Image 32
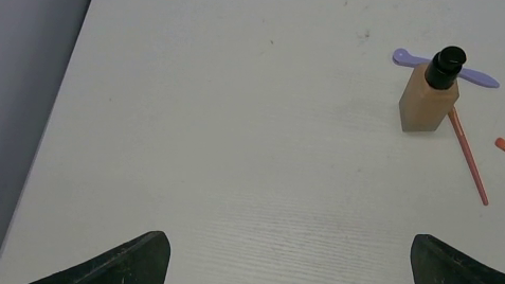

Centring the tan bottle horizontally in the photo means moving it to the left.
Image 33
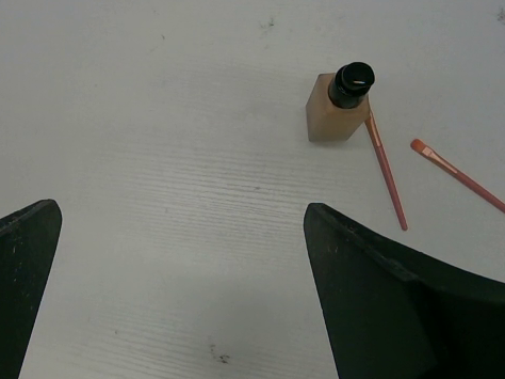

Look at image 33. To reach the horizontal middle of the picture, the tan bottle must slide left.
